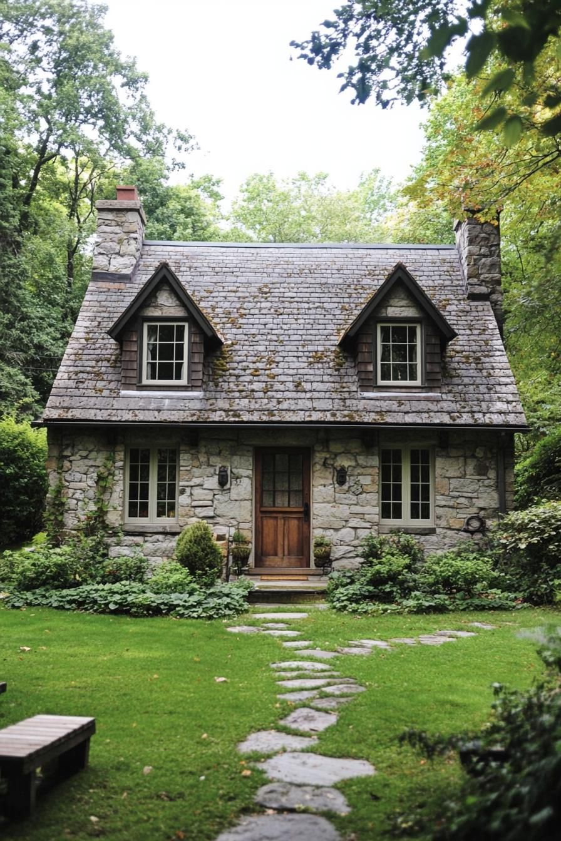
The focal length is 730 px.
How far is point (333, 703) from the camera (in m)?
5.95
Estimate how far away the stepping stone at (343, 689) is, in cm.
637.1
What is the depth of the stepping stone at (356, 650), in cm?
800.8
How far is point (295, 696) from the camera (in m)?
6.19
